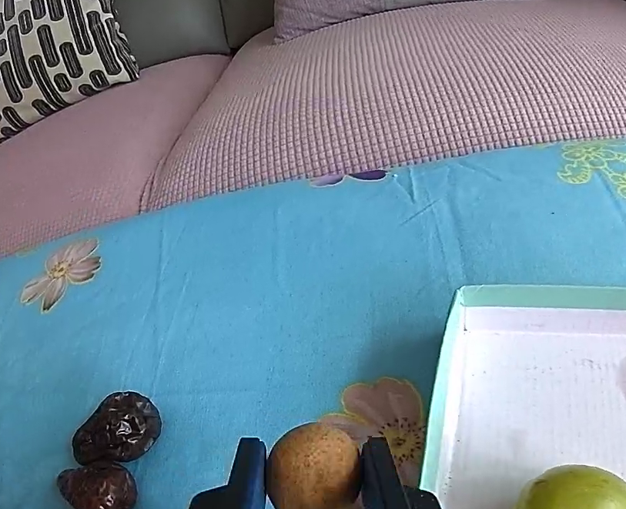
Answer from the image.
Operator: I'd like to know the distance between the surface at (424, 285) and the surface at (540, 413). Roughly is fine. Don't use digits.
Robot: ten centimetres
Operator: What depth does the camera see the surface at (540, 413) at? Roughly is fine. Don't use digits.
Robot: nineteen centimetres
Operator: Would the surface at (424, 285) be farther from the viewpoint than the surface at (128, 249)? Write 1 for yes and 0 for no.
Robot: 0
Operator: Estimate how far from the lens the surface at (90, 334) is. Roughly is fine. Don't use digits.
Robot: thirty centimetres
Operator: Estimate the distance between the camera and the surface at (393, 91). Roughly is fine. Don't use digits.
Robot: forty-four centimetres
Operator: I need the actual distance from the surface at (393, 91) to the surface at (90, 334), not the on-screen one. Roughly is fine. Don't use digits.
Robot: thirty-five centimetres
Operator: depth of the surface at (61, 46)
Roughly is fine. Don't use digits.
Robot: seventy-one centimetres
